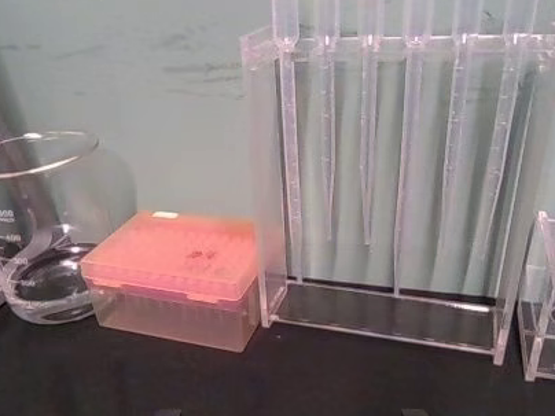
distance from the surface at (264, 225) to the surface at (180, 245) - 2.3 inches
distance camera to the surface at (256, 153) - 14.2 inches
distance the surface at (256, 153) to the surface at (432, 30) - 5.0 inches
depth to the surface at (180, 245) - 14.5 inches
the surface at (308, 315) depth - 14.6 inches
3D distance between the surface at (407, 386) and the surface at (308, 315) - 3.5 inches
